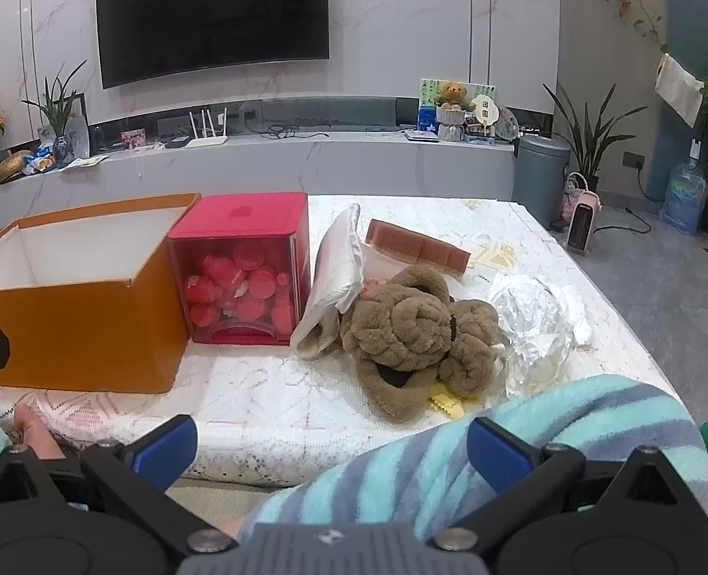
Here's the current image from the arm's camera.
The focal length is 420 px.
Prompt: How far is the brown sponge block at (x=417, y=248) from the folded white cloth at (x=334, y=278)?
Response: 6.3 in

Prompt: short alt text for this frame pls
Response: Gripper facing cluttered living room table

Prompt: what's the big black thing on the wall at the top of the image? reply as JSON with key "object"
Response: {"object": "TV"}

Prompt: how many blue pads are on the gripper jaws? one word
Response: Two

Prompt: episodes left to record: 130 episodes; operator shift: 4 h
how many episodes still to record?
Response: 130 episodes

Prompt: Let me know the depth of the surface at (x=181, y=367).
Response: 14.2 in

